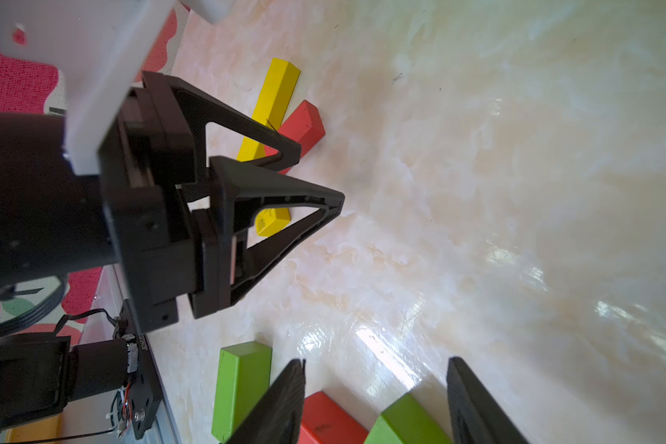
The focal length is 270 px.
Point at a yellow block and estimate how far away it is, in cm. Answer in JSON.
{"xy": [283, 73], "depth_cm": 25.0}
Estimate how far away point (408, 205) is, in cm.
17.3
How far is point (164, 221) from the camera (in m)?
0.09
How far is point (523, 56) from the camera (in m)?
0.14
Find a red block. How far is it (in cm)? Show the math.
Location: (302, 128)
Endpoints: (291, 114), (318, 141)
Size in pixels = √((318 - 291)² + (141 - 114)²) = 38 px
Physical size ≈ 3.4 cm
Distance from the camera = focal length × physical size / size in pixels = 270 × 3.4 / 38 = 24.2 cm
